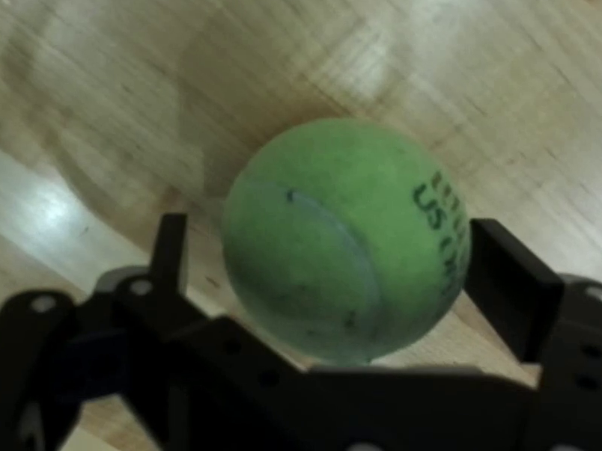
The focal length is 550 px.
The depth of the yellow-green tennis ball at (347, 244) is 4.8 in.
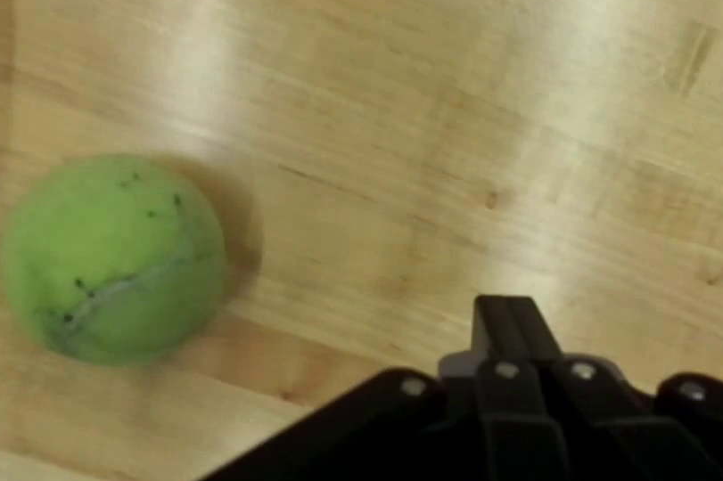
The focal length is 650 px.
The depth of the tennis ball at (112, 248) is 7.6 in.
